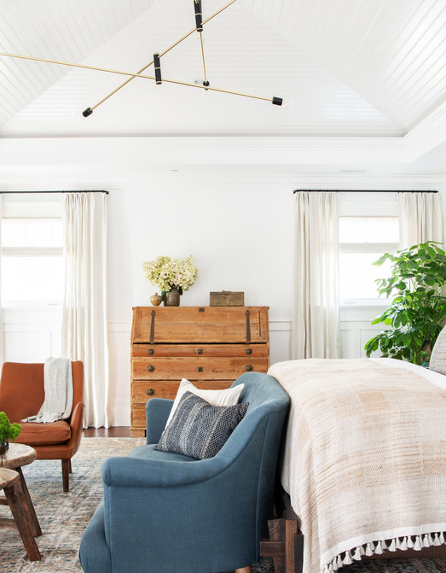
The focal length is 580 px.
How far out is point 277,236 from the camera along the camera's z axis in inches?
247

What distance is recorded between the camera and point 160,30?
4960 millimetres

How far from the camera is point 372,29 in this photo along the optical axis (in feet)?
14.3

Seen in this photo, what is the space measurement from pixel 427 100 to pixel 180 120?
2259 mm

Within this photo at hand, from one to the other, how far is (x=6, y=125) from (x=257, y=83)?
2.43 metres

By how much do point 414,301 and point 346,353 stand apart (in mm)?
1111

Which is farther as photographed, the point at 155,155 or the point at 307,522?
the point at 155,155

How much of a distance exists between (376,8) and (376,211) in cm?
257

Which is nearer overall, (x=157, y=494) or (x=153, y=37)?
(x=157, y=494)

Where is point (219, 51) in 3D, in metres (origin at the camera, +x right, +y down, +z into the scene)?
(-0.03, -2.04, 5.08)

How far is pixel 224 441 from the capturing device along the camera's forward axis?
2787mm

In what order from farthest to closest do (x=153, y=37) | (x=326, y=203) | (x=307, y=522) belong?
(x=326, y=203)
(x=153, y=37)
(x=307, y=522)

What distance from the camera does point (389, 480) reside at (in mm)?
2308

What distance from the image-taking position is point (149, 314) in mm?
5664

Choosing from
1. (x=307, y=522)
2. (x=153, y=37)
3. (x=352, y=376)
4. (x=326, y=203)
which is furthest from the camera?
(x=326, y=203)

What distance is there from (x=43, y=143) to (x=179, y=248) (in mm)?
1722

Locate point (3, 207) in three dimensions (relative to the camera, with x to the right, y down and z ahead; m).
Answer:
(-2.36, -0.85, 6.31)

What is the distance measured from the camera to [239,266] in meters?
6.27

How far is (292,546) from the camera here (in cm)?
228

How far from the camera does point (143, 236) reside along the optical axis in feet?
20.6

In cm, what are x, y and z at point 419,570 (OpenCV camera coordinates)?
(93, 134, 276)

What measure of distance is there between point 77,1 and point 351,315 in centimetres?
398

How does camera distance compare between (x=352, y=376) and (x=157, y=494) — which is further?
(x=352, y=376)
